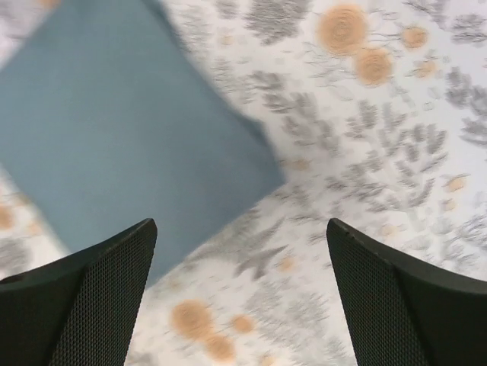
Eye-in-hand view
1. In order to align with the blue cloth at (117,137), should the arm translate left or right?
left
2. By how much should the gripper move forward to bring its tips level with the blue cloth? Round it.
15 cm
